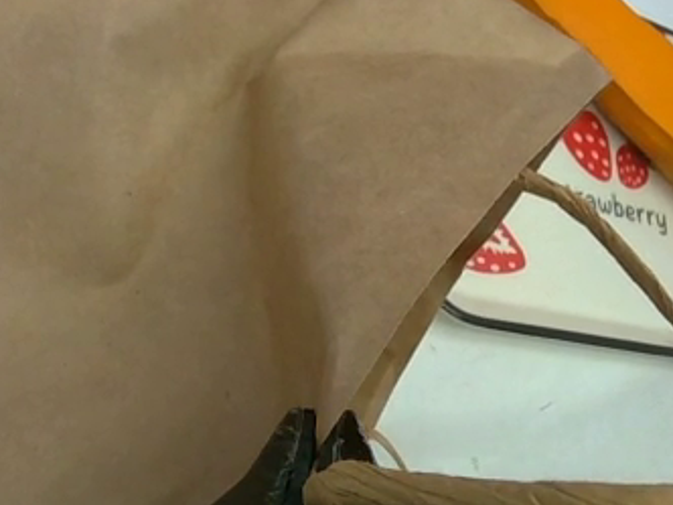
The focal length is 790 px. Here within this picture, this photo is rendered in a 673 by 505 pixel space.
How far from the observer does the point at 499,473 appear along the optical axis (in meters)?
0.424

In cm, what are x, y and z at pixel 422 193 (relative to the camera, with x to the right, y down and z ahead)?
(1.8, -1.2, 16.5)

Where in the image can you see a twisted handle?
(629, 501)

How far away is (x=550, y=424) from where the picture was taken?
0.451 meters

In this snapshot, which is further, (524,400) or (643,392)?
(643,392)

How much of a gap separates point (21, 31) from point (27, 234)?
0.060m

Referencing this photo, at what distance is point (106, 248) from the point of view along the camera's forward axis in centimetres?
25.0

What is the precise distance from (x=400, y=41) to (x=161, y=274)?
10.5cm

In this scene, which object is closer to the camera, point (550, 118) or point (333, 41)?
point (550, 118)

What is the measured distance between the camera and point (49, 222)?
244 mm

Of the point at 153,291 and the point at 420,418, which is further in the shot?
the point at 420,418

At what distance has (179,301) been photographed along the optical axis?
9.74 inches

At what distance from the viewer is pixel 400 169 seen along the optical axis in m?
0.171

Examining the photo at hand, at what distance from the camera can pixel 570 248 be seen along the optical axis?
1.643 feet

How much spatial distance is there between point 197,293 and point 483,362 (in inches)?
9.48

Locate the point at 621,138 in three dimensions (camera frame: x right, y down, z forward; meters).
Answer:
(0.204, -0.081, 0.560)

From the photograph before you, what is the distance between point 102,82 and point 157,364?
87 millimetres

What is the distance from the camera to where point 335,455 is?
11.8 cm
